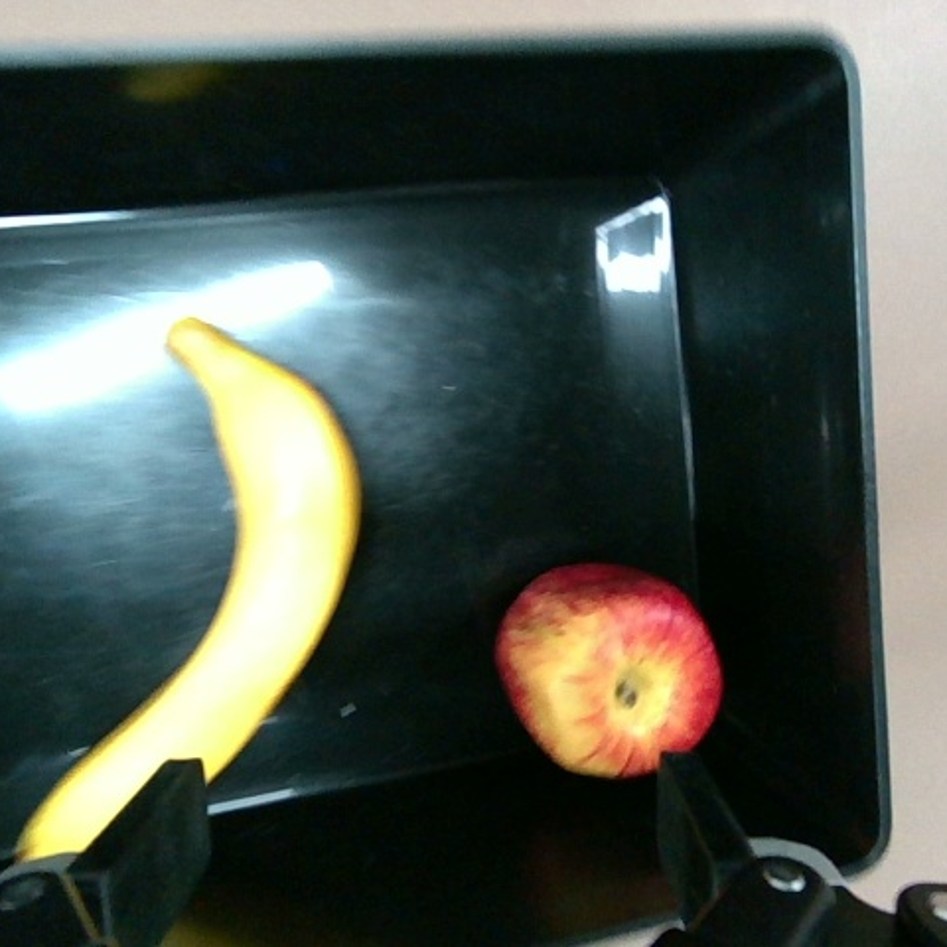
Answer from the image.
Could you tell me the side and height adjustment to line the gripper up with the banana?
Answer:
53 millimetres to the left and 62 millimetres up, roughly.
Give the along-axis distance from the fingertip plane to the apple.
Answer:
Approx. 75 millimetres.
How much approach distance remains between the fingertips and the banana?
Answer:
Looks like 89 millimetres.
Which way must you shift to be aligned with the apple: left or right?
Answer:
For the apple, it's right.
